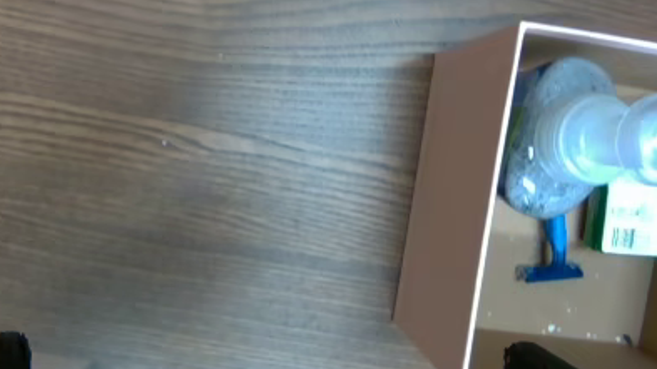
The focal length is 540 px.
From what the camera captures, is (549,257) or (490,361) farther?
(549,257)

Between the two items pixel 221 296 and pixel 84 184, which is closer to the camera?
pixel 84 184

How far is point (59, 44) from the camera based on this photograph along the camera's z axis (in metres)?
0.315

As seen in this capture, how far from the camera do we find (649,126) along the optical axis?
21.3cm

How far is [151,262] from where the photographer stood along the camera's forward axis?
0.338 metres

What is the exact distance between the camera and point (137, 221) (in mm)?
334

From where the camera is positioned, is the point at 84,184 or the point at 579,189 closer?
the point at 579,189

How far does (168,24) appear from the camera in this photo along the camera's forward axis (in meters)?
0.327

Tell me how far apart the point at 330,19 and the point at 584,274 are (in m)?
0.249

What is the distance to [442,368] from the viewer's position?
0.295 m

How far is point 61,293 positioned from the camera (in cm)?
32.8

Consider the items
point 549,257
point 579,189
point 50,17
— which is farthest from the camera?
point 549,257

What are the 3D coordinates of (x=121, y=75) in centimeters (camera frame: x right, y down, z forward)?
(-12.9, -6.7, 32.4)

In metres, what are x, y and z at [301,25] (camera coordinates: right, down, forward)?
(-0.018, -0.101, 0.344)

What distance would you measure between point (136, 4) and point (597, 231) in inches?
13.14

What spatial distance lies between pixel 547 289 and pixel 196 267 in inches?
9.51

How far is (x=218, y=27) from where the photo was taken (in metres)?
0.334

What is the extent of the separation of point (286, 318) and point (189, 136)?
13.5 cm

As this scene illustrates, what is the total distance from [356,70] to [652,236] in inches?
8.69

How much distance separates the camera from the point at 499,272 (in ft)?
1.269

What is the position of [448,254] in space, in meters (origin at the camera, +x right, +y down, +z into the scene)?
(0.064, 0.038, 0.305)

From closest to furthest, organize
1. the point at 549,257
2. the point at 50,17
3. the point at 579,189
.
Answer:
the point at 579,189, the point at 50,17, the point at 549,257

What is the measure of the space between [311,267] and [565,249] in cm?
17.1
